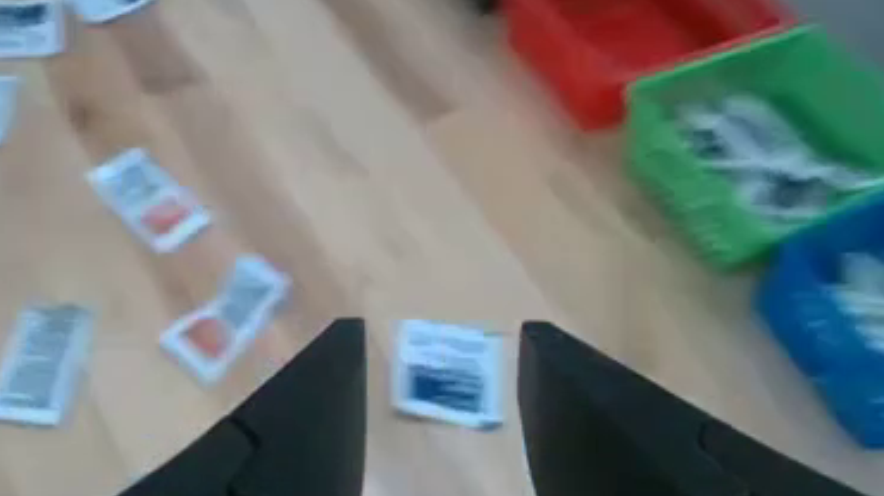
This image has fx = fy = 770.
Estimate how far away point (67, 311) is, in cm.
36.1
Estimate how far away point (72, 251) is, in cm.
38.0
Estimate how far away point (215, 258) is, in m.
0.388
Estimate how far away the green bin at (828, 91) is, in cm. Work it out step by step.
Physical span ≈ 15.6 cm
Edges: (650, 193), (883, 77)
Span in the image = √((883 - 650)² + (193 - 77)²) = 260 px
Depth = focal length · physical span / span in the image = 770 · 15.6 / 260 = 46.2 cm
